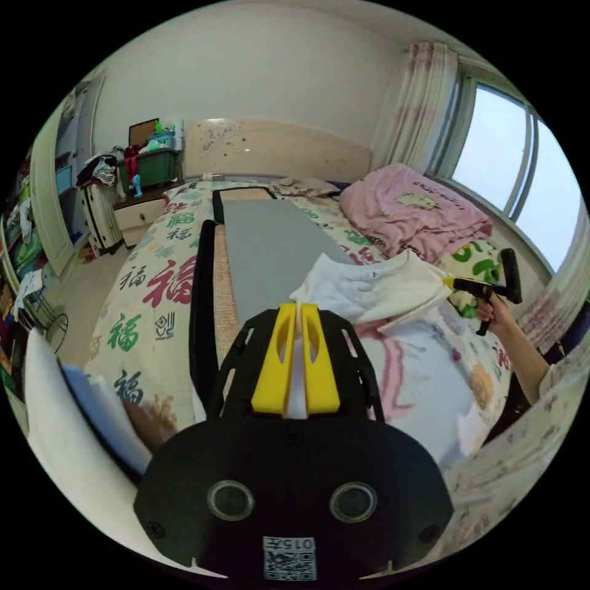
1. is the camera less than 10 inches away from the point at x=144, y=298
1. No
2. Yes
1
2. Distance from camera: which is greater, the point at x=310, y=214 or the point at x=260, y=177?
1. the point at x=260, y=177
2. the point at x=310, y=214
1
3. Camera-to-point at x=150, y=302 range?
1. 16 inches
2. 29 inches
1
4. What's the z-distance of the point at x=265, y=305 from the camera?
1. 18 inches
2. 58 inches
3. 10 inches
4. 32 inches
1
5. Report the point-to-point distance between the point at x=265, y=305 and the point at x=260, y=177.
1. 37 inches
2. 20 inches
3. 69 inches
3
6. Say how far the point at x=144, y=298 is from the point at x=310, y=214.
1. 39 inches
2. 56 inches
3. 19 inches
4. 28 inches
1
